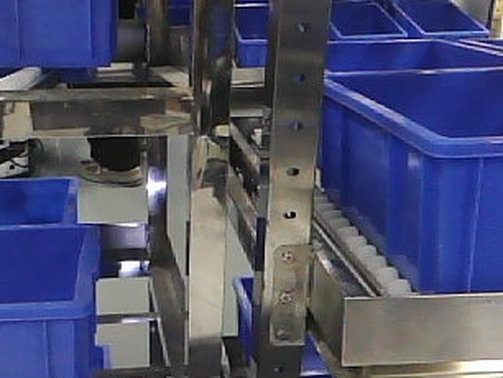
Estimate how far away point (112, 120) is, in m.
0.762
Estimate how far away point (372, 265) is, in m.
0.918
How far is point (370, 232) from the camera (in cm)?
96.8
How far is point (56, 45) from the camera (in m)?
1.144
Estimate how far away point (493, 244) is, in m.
0.763
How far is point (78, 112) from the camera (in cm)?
75.7
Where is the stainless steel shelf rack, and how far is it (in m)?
(373, 337), 0.760 m
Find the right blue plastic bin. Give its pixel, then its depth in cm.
(497, 178), 74.4 cm
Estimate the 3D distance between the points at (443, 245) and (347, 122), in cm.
29.8
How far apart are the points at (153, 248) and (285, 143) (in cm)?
84.7
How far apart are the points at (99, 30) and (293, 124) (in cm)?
44.0
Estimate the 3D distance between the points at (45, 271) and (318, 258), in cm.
46.4
